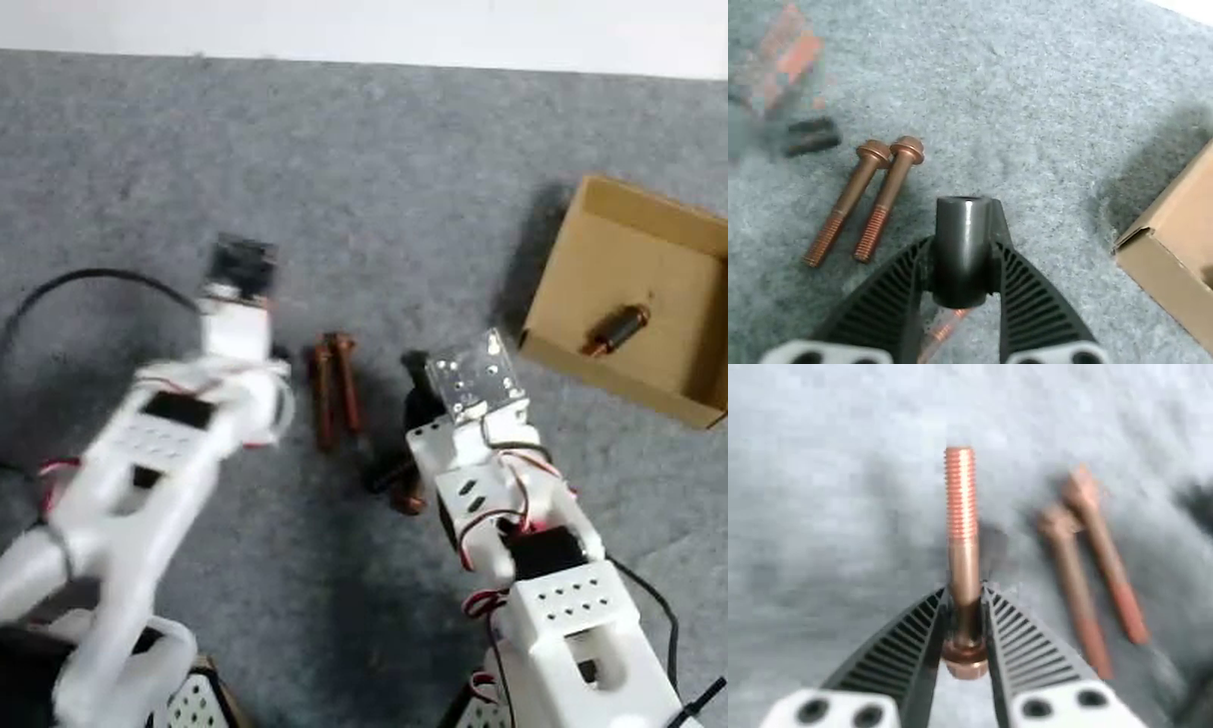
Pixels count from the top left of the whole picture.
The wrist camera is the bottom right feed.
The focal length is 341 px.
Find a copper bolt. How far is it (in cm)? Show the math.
Location: (961, 509)
Endpoints: (952, 447), (966, 678)
Apparent size = √((966 - 952)² + (678 - 447)²) = 231 px
True size ≈ 7.9 cm
Distance from the camera = focal length · true size / apparent size = 341 · 7.9 / 231 = 11.7 cm
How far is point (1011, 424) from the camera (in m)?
0.146
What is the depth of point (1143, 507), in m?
0.146
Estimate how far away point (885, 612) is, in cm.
14.2
